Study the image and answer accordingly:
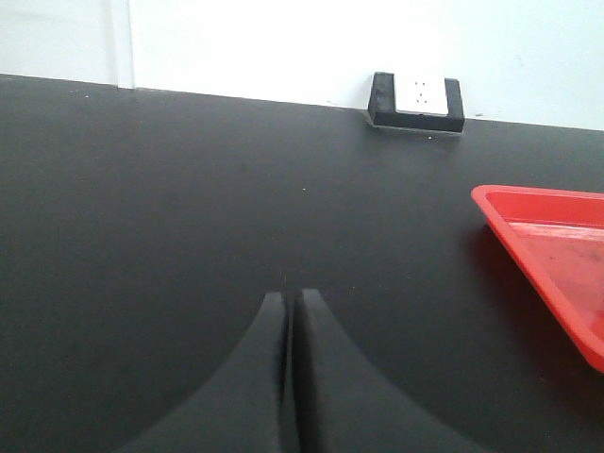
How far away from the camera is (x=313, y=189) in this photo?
21.22 inches

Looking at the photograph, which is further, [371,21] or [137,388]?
[371,21]

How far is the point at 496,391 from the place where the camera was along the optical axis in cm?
30.0

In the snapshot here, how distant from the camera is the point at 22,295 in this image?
1.111ft

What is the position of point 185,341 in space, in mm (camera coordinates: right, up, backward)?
(-71, -91, -314)

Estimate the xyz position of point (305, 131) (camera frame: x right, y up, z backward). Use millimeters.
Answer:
(22, 112, -713)

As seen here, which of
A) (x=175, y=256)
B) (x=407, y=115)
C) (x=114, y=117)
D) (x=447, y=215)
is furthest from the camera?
(x=407, y=115)

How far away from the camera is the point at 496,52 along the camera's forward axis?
0.801 meters

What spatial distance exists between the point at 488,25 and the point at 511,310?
1.900ft

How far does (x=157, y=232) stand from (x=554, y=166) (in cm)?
56.4

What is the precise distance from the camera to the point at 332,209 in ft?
1.639

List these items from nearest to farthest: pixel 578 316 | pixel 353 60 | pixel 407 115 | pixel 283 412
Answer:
pixel 283 412 → pixel 578 316 → pixel 407 115 → pixel 353 60

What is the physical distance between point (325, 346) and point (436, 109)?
736mm

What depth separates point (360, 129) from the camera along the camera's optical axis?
0.741 metres

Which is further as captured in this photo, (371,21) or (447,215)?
(371,21)

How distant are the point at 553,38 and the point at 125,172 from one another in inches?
28.36

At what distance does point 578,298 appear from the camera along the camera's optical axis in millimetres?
392

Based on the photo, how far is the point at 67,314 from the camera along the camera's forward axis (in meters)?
0.326

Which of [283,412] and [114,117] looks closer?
[283,412]

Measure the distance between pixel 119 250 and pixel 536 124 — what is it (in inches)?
30.46

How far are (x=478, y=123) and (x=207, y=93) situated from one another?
0.484m

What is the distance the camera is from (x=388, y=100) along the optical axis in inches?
30.35

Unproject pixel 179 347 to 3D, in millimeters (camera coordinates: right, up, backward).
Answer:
(-73, -94, -309)
